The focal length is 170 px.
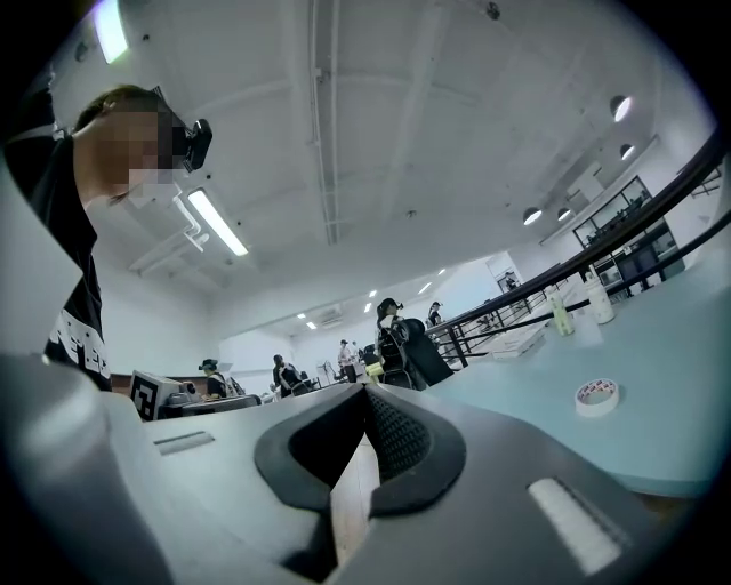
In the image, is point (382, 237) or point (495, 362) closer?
point (495, 362)

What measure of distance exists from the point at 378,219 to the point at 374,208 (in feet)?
1.228

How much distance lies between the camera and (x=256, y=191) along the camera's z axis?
1919 mm

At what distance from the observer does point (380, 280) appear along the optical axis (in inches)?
137.04

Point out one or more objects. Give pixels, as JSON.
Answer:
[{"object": "tape", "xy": [595, 395]}]

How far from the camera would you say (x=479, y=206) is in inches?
153.55

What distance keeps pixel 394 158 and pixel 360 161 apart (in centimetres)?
58.3

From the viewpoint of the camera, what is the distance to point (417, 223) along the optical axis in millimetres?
3860

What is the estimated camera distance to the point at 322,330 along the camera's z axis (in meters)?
5.359

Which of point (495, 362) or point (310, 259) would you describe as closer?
point (495, 362)

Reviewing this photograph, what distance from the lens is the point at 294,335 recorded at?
522.7 centimetres

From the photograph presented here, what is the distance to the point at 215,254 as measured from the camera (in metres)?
2.394

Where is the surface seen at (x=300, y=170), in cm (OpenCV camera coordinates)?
(-85.4, -166.4, 191.4)

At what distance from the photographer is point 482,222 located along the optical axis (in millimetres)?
4174

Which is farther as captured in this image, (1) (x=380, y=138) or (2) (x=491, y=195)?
(2) (x=491, y=195)

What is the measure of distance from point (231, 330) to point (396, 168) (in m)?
4.250

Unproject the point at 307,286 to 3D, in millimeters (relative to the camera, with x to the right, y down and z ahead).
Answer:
(-1120, -194, 3252)

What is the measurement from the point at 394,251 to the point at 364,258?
678 millimetres
